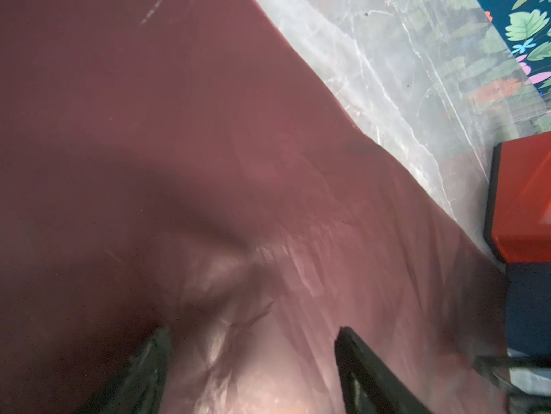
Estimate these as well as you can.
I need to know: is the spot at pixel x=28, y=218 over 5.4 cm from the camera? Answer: Yes
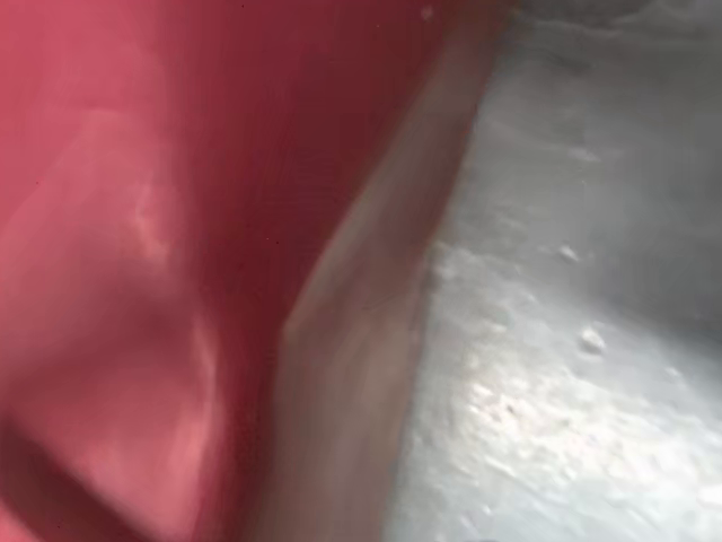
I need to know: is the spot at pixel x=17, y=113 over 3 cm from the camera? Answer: Yes
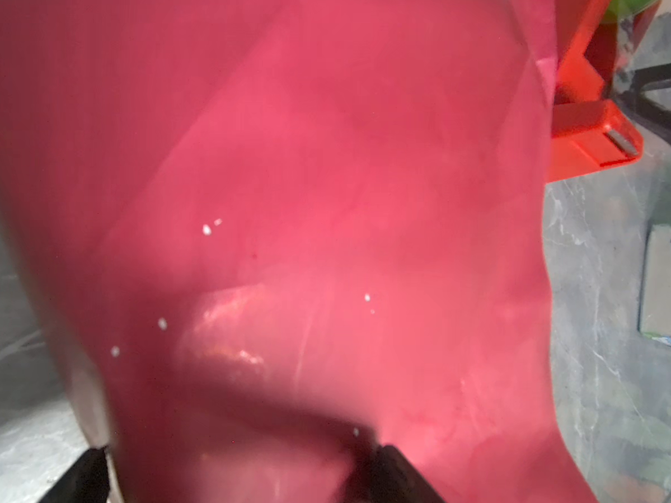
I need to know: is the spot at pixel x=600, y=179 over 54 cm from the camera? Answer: No
